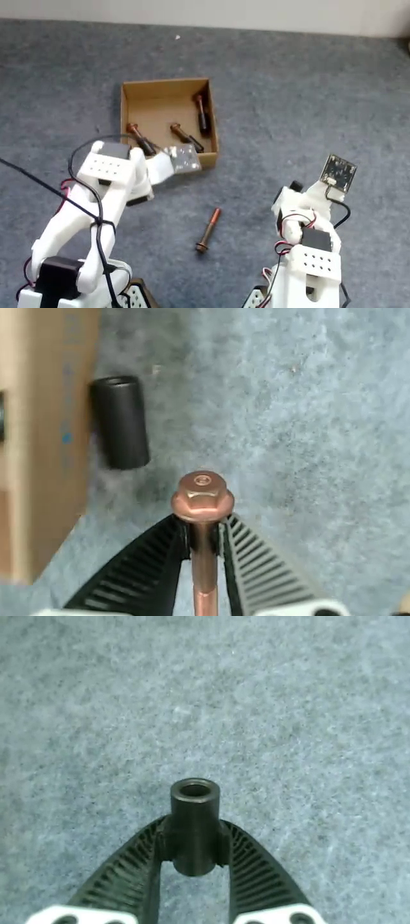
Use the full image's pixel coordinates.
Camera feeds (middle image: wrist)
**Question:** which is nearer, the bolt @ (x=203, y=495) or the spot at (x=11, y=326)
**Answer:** spot at (x=11, y=326)

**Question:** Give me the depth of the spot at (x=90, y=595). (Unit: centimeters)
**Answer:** 8.5

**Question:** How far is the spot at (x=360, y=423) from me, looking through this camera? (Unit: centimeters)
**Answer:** 13.3

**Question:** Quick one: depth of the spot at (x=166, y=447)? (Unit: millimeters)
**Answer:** 144

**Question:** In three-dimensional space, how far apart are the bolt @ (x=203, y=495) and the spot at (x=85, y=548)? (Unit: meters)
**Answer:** 0.092

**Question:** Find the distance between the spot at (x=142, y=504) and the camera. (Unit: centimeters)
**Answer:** 15.7

